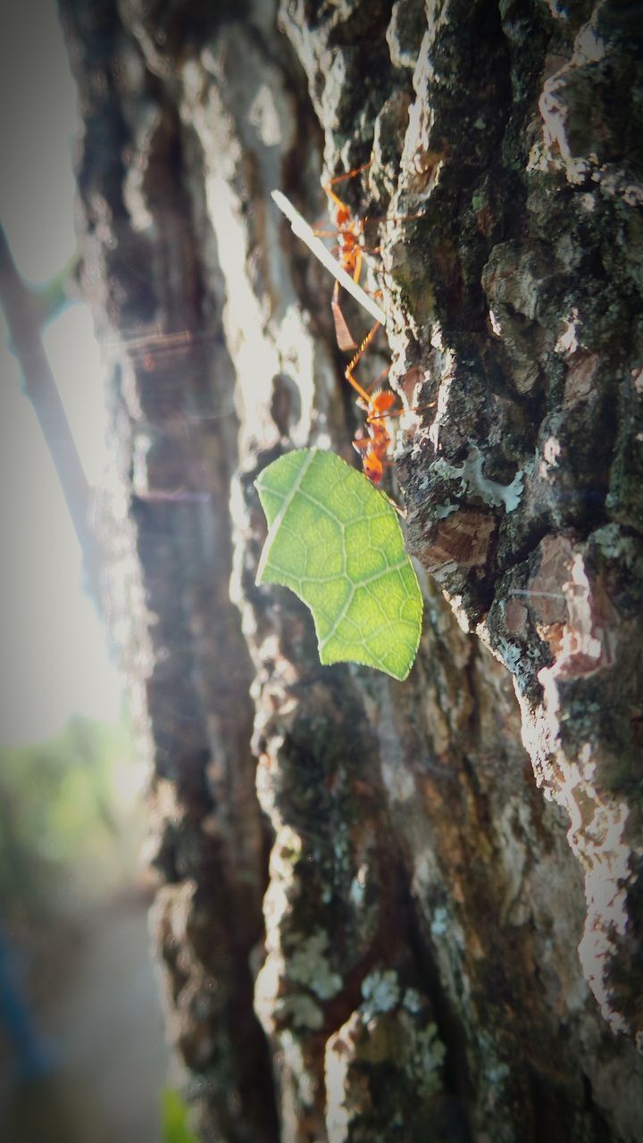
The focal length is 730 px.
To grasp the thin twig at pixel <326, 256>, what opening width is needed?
approximately 0.001 m
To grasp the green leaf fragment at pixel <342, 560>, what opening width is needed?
approximately 0.010 m
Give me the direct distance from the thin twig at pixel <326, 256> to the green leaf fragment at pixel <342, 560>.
approximately 0.021 m
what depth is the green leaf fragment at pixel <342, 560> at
approximately 0.049 m
